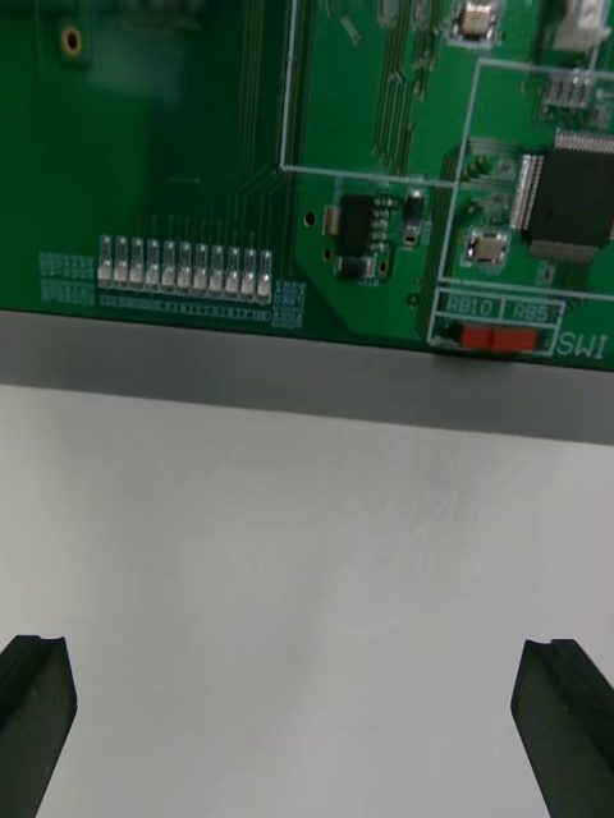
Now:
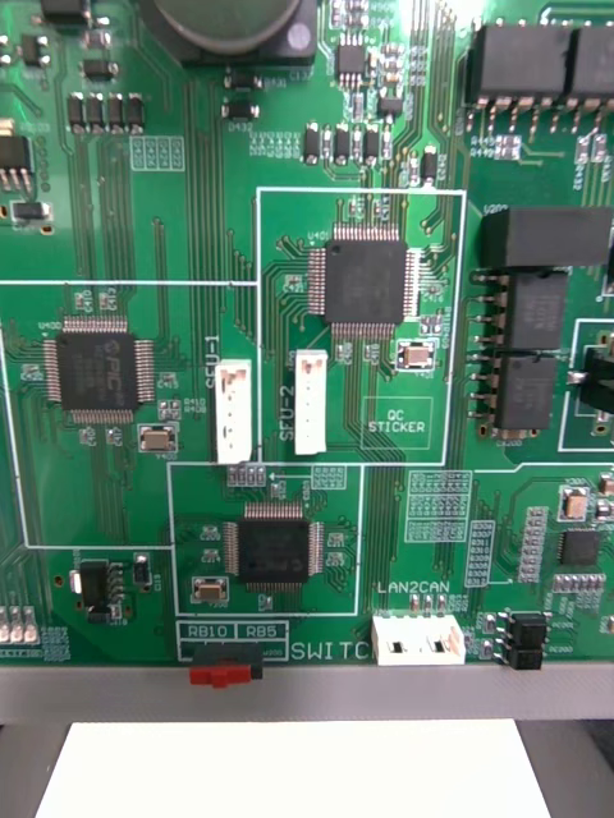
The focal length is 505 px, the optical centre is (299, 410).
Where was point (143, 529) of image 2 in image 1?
[427, 155]
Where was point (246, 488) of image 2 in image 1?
[563, 109]
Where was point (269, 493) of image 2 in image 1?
[589, 119]
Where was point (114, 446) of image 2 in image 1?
[418, 30]
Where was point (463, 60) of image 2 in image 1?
out of view
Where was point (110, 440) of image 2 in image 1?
[415, 19]
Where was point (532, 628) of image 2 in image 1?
out of view
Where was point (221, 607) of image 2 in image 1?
[493, 275]
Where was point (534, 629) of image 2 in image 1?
out of view
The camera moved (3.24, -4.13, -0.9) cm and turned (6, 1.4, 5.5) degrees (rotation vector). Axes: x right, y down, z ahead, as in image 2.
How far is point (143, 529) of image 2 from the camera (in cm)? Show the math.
Same point in image 1: (427, 155)
Lens distortion: small
Corrected for the turn = (427, 155) rotated by (-6, -1.4, -5.5) degrees = (387, 210)
Disparity in y = 210 - 529 = -319 px
Pixels from centre = 210 - 410 = -200 px
Depth = (focal length · move down - pixels from centre · move ahead) / disparity = (505 · (-4.13) - (-200) · (-0.9)) / (-319) = (-2085.65 - 180) / (-319) = -2265.65 / (-319) = 7.1 cm
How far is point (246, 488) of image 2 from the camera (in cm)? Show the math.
Same point in image 1: (563, 109)
Lens distortion: small
Corrected for the turn = (563, 109) rotated by (-6, -1.4, -5.5) degrees = (508, 158)
Disparity in y = 158 - 488 = -330 px
Pixels from centre = 158 - 410 = -252 px
Depth = (focal length · move down - pixels from centre · move ahead) / disparity = (505 · (-4.13) - (-252) · (-0.9)) / (-330) = (-2085.65 - 226.8) / (-330) = -2312.45 / (-330) = 7.0 cm
